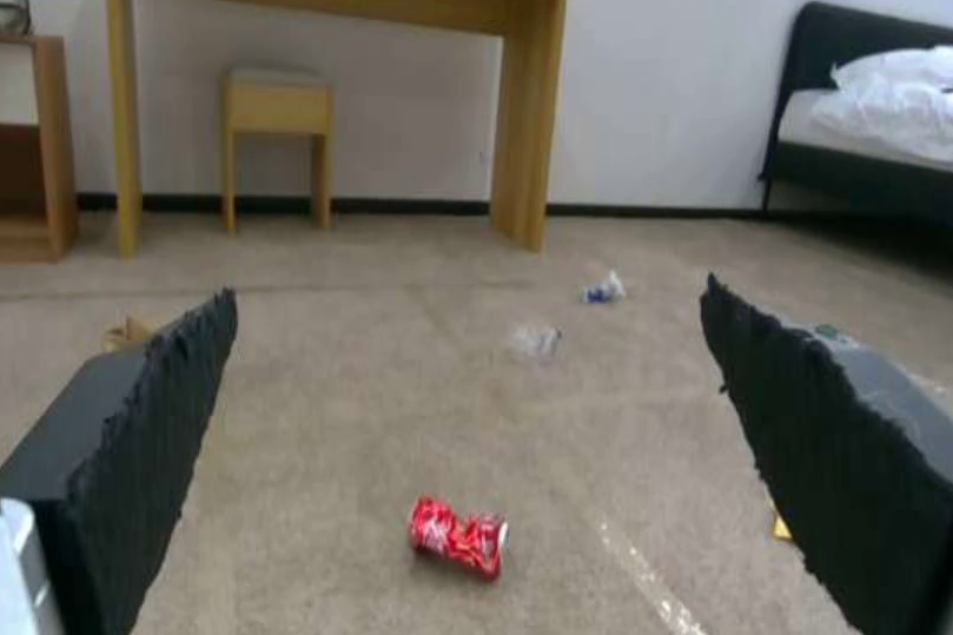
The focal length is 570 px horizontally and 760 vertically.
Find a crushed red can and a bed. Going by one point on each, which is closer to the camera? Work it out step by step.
Crushed red can: at (456, 535), depth ≈ 74.8 cm
Bed: at (885, 137), depth ≈ 251.3 cm
Comparison: 74.8 < 251.3
Answer: crushed red can
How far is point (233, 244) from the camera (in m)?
1.813
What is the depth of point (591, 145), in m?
2.608
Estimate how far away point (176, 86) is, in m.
2.005
